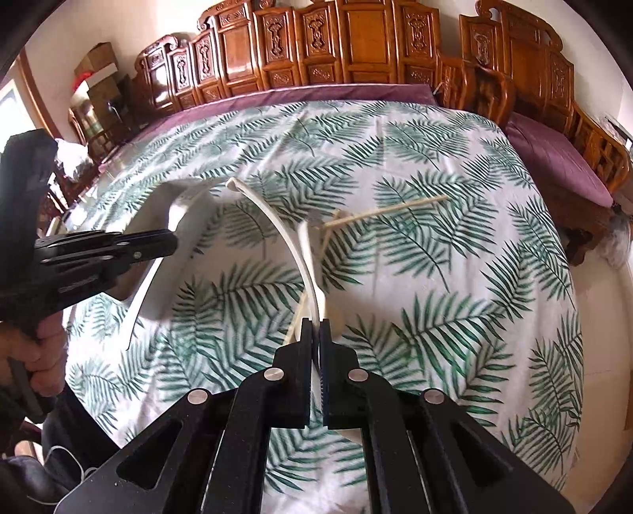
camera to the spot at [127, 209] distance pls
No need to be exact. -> Roughly 42 cm.
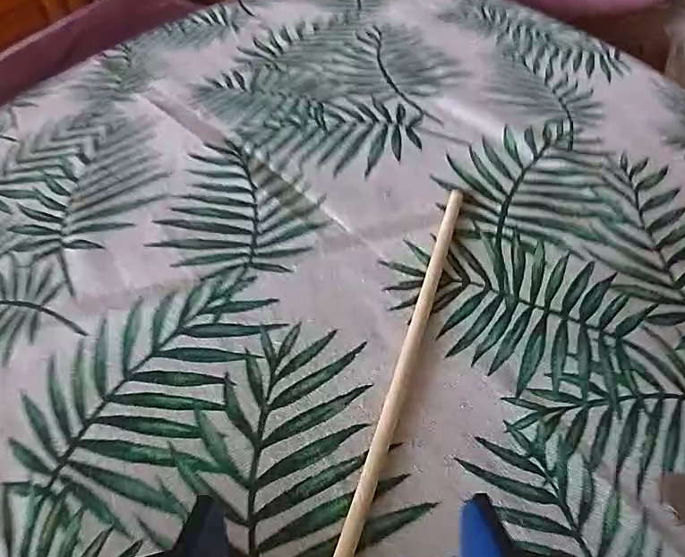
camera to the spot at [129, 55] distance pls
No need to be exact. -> Roughly 40 cm.
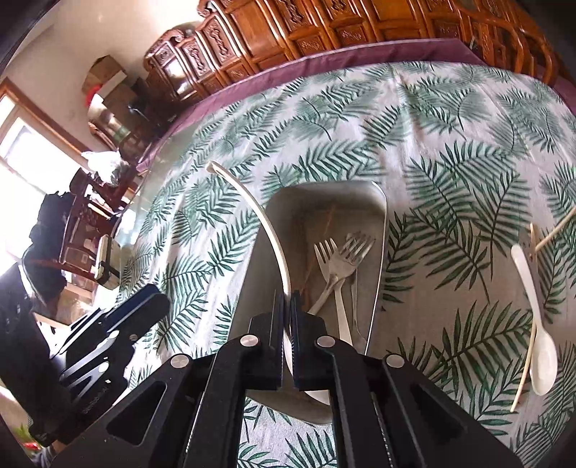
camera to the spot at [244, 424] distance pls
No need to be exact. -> Roughly 19 cm.
